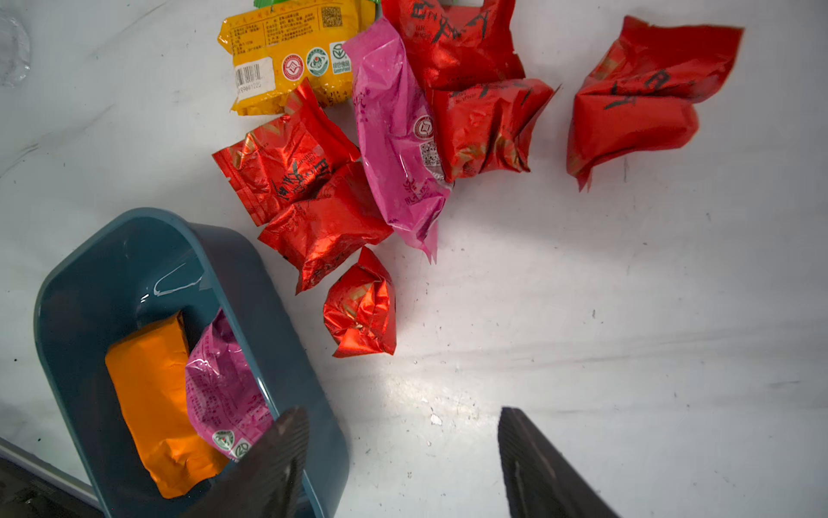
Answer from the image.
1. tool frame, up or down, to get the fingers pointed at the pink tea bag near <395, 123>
Up.
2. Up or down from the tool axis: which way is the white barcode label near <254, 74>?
Up.
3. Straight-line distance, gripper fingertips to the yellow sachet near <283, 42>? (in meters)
0.220 meters.
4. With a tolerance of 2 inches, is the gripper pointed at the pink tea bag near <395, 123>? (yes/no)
No.
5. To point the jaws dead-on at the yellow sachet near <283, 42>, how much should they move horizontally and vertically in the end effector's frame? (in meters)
Left by 0.082 meters, up by 0.121 meters.
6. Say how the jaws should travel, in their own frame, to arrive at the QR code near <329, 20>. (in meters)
Left by 0.051 meters, up by 0.132 meters, forward by 0.164 meters.
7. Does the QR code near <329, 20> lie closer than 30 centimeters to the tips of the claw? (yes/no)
Yes.
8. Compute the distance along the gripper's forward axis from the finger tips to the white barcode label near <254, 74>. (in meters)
0.162 meters.
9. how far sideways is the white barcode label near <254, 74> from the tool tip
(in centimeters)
Left by 10.4 centimeters.
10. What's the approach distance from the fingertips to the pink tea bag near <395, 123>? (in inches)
4.4 inches.
